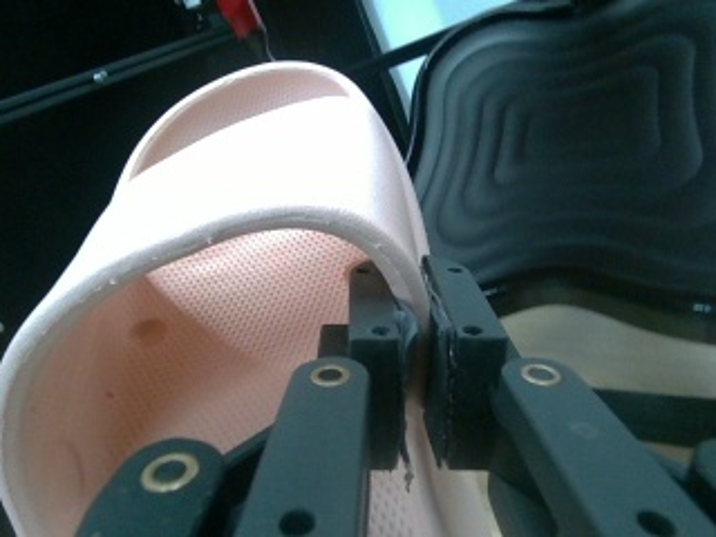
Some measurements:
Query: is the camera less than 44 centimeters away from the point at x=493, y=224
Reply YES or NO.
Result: YES.
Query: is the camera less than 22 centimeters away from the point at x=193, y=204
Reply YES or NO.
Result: YES.
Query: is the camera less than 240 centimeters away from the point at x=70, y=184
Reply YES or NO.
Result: YES.
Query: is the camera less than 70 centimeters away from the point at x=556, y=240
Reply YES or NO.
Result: YES.
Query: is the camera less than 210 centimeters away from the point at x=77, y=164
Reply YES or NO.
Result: YES.
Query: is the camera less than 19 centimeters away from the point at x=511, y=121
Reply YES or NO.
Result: NO.
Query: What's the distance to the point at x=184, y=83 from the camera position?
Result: 128.3 centimeters.
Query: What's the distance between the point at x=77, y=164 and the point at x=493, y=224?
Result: 107.4 centimeters.
